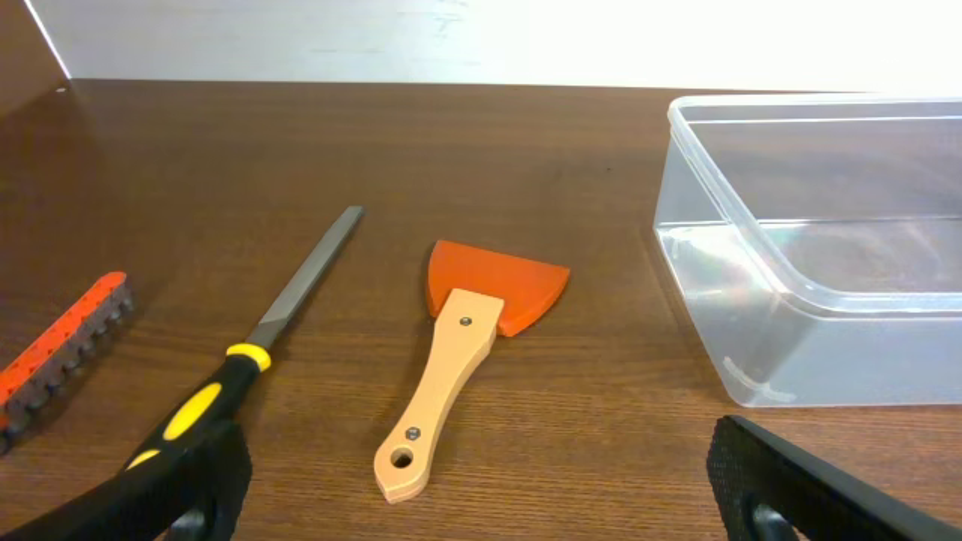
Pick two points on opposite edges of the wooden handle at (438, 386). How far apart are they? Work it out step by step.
True size ≈ 12.7 cm
Endpoints: (387, 501), (481, 294)
Size in the image = √((481 - 387)² + (501 - 294)²) = 227 px
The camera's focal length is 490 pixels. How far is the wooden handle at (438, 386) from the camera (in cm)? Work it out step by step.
Depth = focal length · true size / size in the image = 490 · 12.7 / 227 = 27.4 cm
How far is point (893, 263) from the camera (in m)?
0.346
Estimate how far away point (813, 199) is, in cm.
37.4
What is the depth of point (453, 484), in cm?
23.3
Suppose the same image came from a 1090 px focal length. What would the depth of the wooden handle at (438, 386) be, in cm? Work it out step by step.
Depth = focal length · true size / size in the image = 1090 · 12.7 / 227 = 61.0 cm
